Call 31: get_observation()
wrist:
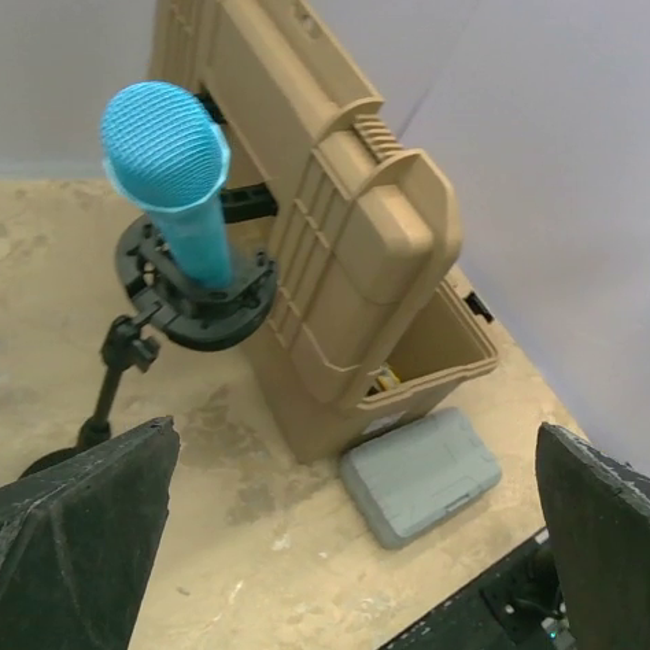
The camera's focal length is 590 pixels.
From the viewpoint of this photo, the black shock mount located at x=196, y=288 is 36.4cm away.
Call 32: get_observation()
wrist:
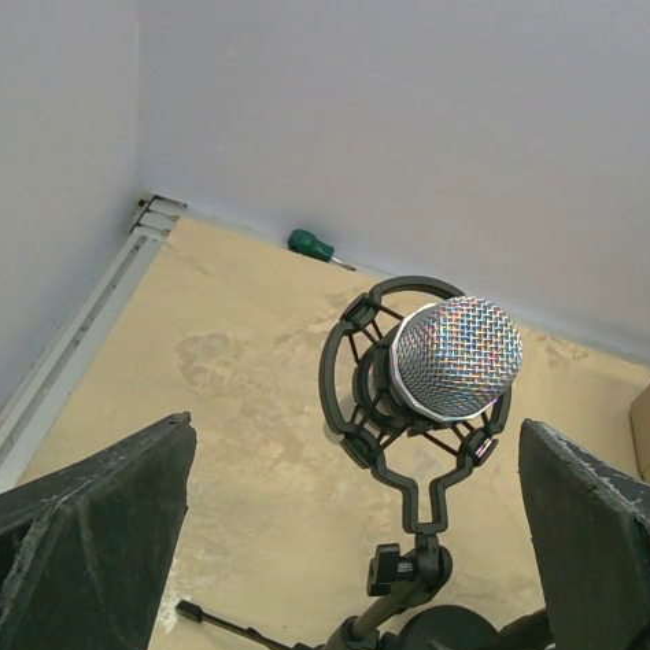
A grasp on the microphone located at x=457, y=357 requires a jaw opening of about 5.4cm.
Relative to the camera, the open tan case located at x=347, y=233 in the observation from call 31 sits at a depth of 40.4cm.
